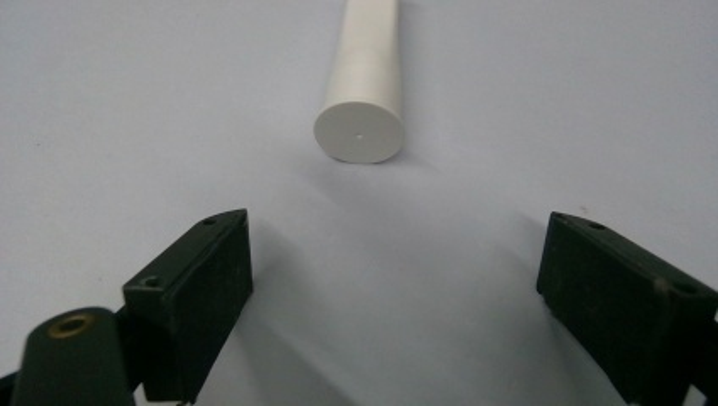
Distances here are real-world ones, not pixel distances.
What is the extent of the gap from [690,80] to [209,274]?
17.9cm

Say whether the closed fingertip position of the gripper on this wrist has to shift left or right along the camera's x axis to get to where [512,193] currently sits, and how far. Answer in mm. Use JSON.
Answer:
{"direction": "right", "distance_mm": 40}

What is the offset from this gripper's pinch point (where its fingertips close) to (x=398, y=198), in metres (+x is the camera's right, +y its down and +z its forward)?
(0.004, -0.008, 0.002)

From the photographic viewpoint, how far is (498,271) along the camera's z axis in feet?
0.341

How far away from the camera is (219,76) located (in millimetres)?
140

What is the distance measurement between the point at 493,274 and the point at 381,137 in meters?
0.050

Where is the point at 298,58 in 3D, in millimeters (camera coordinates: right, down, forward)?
(-23, -57, 145)

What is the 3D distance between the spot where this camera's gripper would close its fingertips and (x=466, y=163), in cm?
3.4

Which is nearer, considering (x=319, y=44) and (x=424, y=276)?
(x=424, y=276)

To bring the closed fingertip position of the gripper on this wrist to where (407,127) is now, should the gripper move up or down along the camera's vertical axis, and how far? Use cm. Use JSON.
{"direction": "up", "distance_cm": 3.3}

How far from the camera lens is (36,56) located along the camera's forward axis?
146 mm

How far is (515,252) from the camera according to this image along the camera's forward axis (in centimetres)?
10.6

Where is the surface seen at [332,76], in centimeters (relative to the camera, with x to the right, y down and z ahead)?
(-0.8, -3.8, 11.0)

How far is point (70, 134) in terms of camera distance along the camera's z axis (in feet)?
0.417

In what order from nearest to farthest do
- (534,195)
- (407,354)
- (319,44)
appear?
1. (407,354)
2. (534,195)
3. (319,44)

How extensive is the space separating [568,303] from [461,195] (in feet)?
0.150

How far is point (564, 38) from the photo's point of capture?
0.493 feet

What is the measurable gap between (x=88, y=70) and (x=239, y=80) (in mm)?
60

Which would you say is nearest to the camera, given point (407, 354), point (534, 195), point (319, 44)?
point (407, 354)

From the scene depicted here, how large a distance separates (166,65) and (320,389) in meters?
0.131

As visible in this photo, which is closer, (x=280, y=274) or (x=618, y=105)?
(x=280, y=274)

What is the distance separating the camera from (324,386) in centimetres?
9.0

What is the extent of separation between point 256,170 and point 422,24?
95 millimetres

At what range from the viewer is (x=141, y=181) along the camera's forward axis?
0.118m

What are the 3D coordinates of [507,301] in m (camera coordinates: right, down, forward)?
(0.040, 0.027, 0.100)

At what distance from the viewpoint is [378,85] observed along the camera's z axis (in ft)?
0.340

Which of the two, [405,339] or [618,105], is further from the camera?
[618,105]
